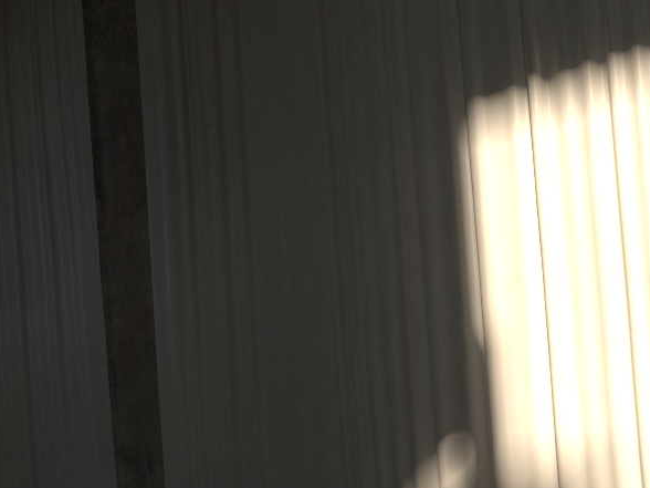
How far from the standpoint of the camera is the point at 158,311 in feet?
36.3

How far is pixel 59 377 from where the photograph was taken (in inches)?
473

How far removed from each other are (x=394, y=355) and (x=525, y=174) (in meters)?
1.95

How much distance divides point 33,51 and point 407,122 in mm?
5947

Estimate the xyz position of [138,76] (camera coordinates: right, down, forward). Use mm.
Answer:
(-2213, -1943, 11923)

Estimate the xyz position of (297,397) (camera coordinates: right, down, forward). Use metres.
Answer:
(-0.26, 1.53, 9.68)

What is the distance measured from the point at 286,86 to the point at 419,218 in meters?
2.12

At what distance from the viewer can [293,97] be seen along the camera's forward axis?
401 inches

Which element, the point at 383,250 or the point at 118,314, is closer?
the point at 383,250

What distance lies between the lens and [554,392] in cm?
802

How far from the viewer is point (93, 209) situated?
1200cm

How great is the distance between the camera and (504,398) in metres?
8.33

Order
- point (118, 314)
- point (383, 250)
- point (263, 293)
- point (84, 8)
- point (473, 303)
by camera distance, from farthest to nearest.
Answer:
point (84, 8), point (118, 314), point (263, 293), point (383, 250), point (473, 303)

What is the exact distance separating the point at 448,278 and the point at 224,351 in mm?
2715

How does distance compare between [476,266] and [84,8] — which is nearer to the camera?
[476,266]

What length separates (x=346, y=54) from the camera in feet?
32.4

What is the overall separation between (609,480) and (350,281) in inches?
120

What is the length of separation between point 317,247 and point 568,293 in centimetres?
261

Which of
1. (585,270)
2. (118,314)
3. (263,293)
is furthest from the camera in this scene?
(118,314)

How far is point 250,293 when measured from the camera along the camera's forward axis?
1021 cm

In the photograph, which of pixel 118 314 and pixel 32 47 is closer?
pixel 118 314

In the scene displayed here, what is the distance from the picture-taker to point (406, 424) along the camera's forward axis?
8911 millimetres

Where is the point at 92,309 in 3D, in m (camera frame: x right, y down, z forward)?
(-2.85, 0.78, 11.82)
